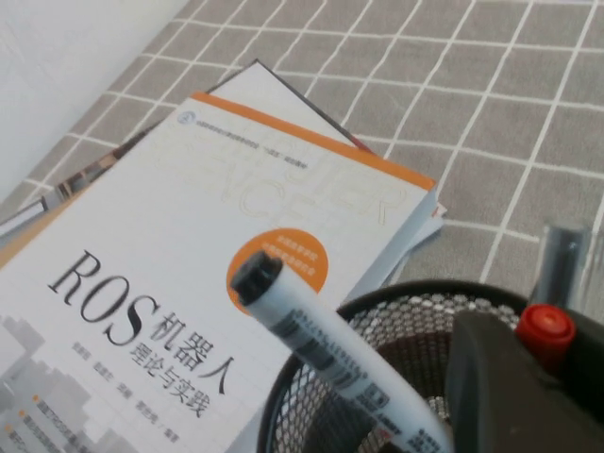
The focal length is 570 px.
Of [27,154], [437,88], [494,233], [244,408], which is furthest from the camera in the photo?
[27,154]

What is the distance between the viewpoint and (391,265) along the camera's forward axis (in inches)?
10.74

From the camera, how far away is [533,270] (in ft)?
0.860

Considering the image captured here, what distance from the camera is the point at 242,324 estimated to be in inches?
10.10

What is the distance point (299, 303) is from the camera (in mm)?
92

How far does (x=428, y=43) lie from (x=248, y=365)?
0.249 metres

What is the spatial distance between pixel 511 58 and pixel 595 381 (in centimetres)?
30.2

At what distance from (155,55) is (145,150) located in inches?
6.24

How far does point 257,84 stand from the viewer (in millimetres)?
395

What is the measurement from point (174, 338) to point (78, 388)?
0.048m

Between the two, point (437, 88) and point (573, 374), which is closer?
point (573, 374)

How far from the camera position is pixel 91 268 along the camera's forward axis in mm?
300

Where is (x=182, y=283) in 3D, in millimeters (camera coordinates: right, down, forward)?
(-55, 24, 278)

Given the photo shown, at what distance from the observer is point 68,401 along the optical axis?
259 millimetres

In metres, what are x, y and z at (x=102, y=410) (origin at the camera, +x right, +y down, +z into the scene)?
(-0.084, 0.077, 0.251)

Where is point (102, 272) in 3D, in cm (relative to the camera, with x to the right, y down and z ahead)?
(-10.0, 2.0, 29.7)

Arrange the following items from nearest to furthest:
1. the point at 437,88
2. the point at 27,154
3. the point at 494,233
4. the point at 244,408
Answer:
the point at 244,408 < the point at 494,233 < the point at 437,88 < the point at 27,154

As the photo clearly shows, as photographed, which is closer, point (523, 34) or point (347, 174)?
point (347, 174)

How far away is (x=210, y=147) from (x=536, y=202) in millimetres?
178

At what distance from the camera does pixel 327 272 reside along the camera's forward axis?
261 millimetres

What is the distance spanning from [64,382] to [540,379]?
0.234m

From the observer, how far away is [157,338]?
0.264 m

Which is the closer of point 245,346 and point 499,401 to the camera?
point 499,401
